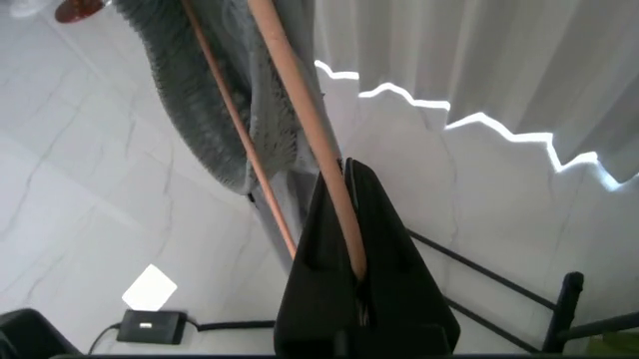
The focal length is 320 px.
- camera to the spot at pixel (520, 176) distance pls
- The depth is 116.3 cm.
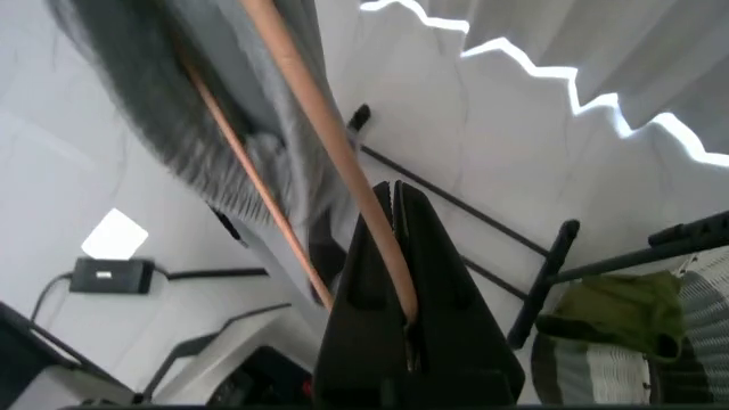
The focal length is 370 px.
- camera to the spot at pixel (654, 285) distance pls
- The depth is 56.2 cm.
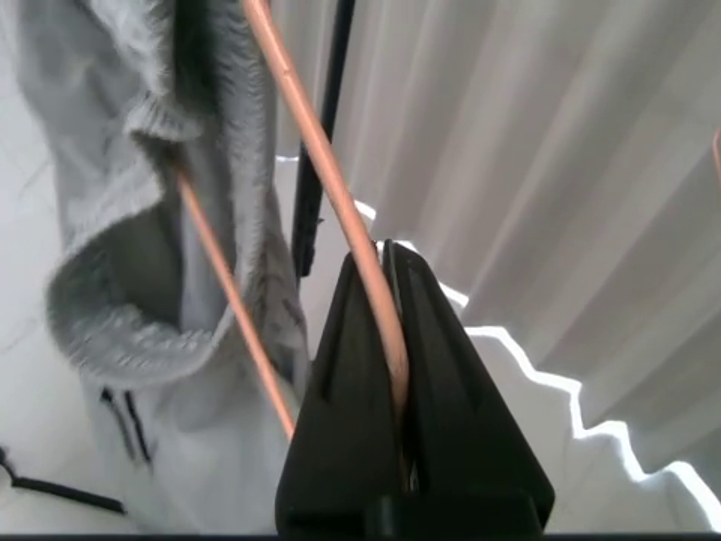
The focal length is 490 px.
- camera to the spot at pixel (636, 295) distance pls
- The depth is 112.5 cm.
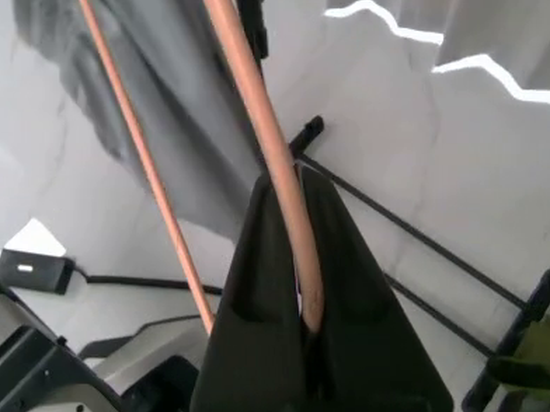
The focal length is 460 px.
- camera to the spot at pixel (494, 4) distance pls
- The depth is 118.2 cm.
